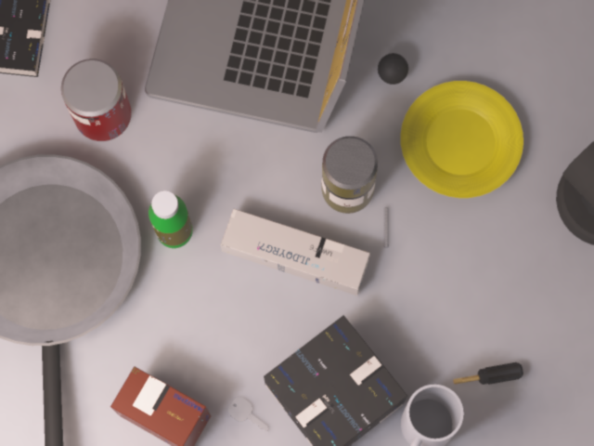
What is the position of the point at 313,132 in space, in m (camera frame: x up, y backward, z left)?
(0.115, -1.909, -0.021)

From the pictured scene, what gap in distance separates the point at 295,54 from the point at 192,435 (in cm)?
51.0

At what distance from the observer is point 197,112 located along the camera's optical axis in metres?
1.919

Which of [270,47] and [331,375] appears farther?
[270,47]

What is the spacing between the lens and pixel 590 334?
184.5 centimetres

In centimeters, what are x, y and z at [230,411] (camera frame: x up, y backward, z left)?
(-22.8, -182.2, 8.1)

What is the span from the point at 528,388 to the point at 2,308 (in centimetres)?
65.4

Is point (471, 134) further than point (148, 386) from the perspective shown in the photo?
Yes

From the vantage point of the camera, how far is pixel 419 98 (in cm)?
190.4

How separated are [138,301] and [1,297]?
0.170 metres

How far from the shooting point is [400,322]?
1850 millimetres

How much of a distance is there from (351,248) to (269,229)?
0.103m

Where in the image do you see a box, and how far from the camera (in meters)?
[335,386], 1.755 meters

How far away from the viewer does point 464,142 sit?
6.241ft

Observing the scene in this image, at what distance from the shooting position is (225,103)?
1909 millimetres

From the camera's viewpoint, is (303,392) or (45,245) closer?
(303,392)

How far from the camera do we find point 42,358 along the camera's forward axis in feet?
5.910

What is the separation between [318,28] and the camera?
193.2 centimetres
